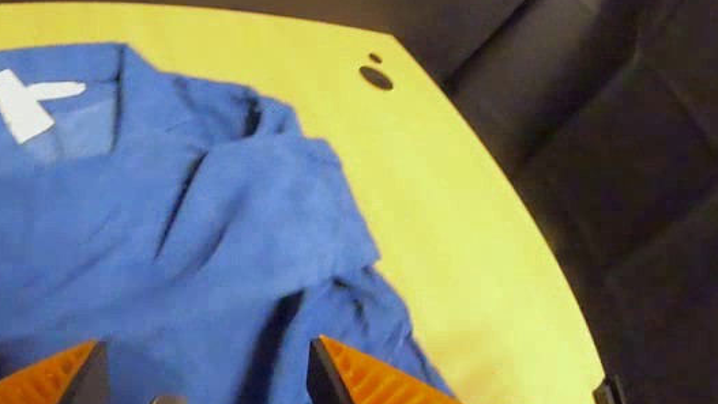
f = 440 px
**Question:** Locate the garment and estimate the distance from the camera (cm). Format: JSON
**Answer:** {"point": [100, 244], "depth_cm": 25}

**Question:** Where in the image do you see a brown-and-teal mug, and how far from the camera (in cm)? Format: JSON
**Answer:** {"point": null, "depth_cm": null}

